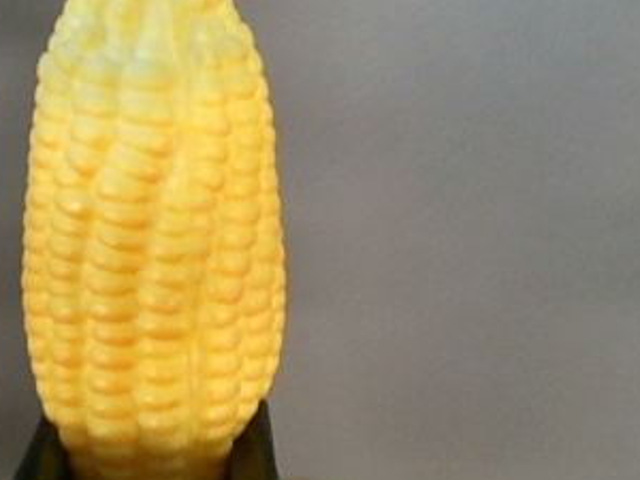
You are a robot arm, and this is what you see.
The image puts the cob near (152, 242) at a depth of 12.3 centimeters.
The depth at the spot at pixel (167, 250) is 12.3 centimeters.
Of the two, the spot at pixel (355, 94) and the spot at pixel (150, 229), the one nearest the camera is the spot at pixel (150, 229).
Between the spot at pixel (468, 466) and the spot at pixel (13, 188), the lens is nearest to the spot at pixel (13, 188).
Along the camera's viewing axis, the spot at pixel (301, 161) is 25.3 centimeters out.
